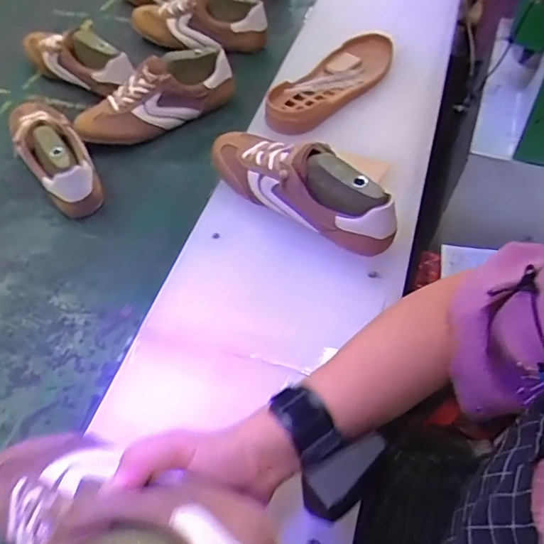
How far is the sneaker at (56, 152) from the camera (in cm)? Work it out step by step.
Edge pixels: (18, 105), (97, 210)
Physical size across the view ≈ 18.5 cm
Size in the image = √((97 − 18)² + (210 − 105)²) = 131 px
Focal length ≈ 520 px
Distance = focal length × physical size / size in the image = 520 × 18.5 / 131 = 73.4 cm
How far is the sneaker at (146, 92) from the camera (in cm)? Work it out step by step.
Edge pixels: (77, 132), (229, 62)
Physical size across the view ≈ 26.1 cm
Size in the image = √((229 − 77)² + (132 − 62)²) = 167 px
Distance = focal length × physical size / size in the image = 520 × 26.1 / 167 = 81.3 cm
